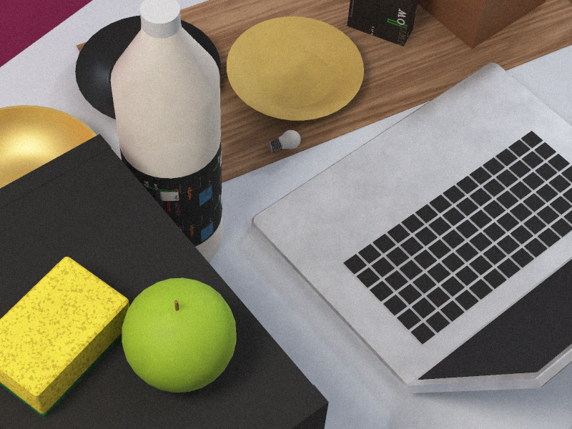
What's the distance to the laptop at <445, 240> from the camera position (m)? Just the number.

1.078

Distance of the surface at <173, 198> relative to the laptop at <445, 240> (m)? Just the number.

0.284

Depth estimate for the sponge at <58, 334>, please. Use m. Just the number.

0.753

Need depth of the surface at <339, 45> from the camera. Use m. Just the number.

1.211

